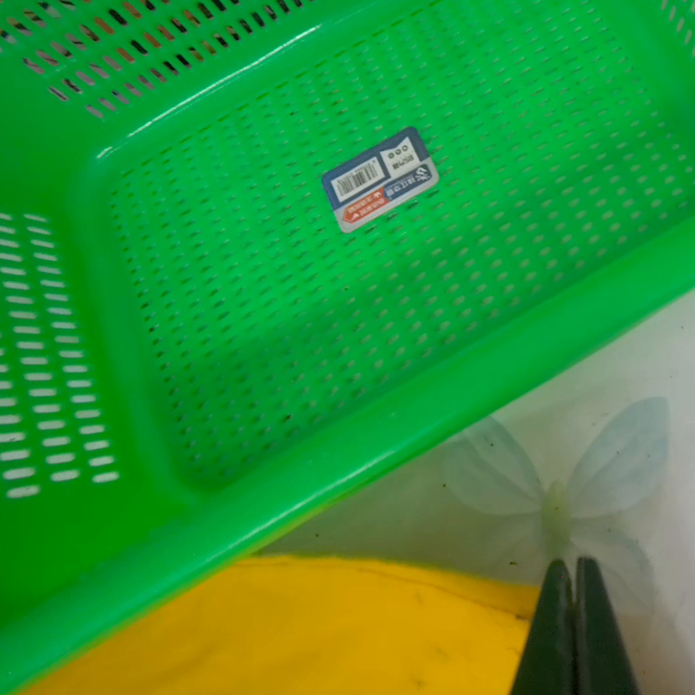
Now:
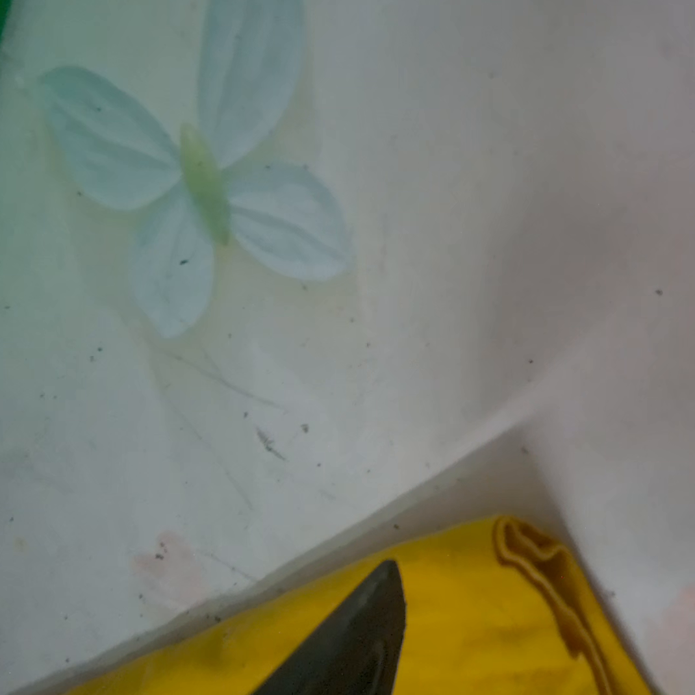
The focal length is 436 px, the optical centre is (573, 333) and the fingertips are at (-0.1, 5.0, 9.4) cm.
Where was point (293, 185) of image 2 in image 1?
[623, 548]
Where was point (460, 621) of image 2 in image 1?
out of view
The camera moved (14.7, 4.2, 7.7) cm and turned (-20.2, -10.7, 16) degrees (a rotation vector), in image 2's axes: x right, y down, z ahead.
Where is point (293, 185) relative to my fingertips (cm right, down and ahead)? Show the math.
In image 1: (623, 548)
Lens distortion: small
With the camera's turn undone = (623, 548) rotated by (20.2, 10.7, -16) degrees = (734, 355)
Parallax in x = 734 − 293 = 441 px
Pixels from centre = 734 − 573 = 161 px
Depth = (focal length × move right − pixels from centre × move ahead) / parallax = (436 × 14.7 − 161 × 7.7) / 441 = (6409.2 − 1239.7) / 441 = 5169.5 / 441 = 11.7 cm
Right of the camera ≈ -7.5 cm
Down from the camera ≈ -3.7 cm
Offset = (right, down, depth) − fingertips = (-7.5, -3.7, 11.7) − (-0.1, 5.0, 9.4) = (-7.4, -8.7, 2.3) cm
Between the fingers? no
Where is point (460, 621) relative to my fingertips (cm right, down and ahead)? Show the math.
In image 1: out of view, so can't triangulate
Depth ≈ 11.9 cm
Right of the camera ≈ -3.1 cm
Down from the camera ≈ 7.3 cm
Offset = (right, down, depth) − fingertips = (-3.1, 7.3, 11.9) − (-0.1, 5.0, 9.4) = (-3.0, 2.3, 2.5) cm
Between the fingers? no
